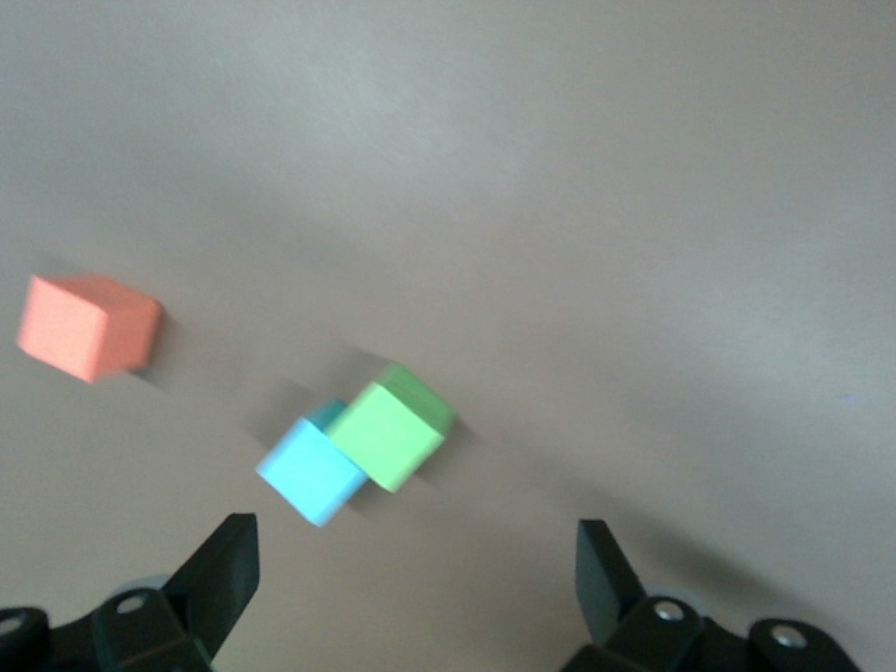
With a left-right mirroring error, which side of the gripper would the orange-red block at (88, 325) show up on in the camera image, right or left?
right

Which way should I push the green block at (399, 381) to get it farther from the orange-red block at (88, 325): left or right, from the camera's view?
right

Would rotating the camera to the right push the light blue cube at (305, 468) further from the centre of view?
yes

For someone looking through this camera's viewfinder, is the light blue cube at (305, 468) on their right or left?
left

